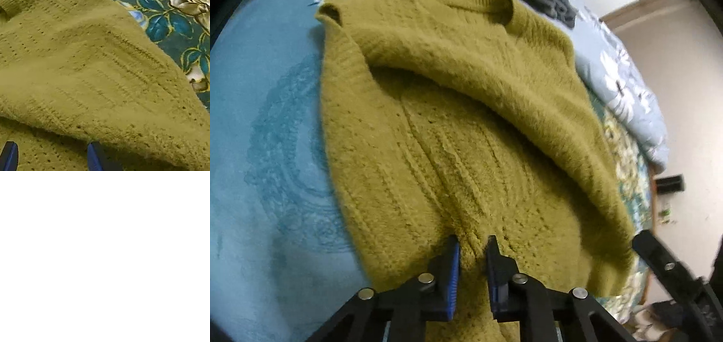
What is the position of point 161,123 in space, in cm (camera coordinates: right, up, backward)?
(5.1, -3.2, -16.2)

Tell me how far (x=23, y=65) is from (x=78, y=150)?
0.151 meters

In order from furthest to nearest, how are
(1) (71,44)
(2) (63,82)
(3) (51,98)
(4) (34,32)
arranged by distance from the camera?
(4) (34,32) → (1) (71,44) → (2) (63,82) → (3) (51,98)

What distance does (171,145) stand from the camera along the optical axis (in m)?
0.146

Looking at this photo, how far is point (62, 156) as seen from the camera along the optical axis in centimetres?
16.8

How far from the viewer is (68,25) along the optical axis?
275 millimetres

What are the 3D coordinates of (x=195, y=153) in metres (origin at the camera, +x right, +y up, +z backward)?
(0.081, -0.054, -0.143)

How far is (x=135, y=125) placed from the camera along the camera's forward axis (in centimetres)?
15.5

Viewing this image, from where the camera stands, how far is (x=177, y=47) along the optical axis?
0.877 ft

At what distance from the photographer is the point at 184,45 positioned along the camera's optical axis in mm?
268

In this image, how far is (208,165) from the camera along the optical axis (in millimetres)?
138

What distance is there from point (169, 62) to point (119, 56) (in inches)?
2.32

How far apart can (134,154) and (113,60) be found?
111 millimetres

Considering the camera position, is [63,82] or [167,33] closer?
[63,82]

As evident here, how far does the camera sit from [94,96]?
0.617 feet

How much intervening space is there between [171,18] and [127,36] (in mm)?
117

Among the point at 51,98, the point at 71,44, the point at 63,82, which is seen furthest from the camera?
the point at 71,44

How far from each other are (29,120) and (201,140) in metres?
0.160

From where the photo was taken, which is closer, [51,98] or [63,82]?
[51,98]

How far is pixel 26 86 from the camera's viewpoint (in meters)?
0.188

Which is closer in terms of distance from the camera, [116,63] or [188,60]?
[116,63]

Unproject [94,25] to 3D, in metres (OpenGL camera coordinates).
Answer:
(-0.012, 0.080, -0.252)

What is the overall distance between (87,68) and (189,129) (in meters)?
0.131
